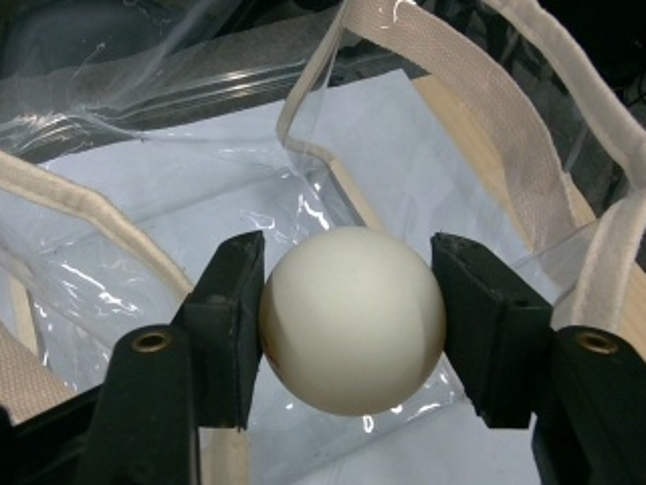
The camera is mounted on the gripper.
- How far away from the viewer does the white ball near (350, 320) sit in centimeters?
- I'd say 8.3 cm.
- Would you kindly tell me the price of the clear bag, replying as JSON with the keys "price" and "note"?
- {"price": null, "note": "The price of the bag can't be told from the photo."}
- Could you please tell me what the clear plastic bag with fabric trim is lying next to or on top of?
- The clear plastic bag is lying over white sheets that look like paper.
- Find the distance between the surface at (562, 366) and the camera. I need it in centimeters.
- Roughly 6.6 cm from the viewpoint.
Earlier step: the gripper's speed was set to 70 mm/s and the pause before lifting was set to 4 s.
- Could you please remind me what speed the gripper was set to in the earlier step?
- 70 mm/s
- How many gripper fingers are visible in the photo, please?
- Two gripper fingers.
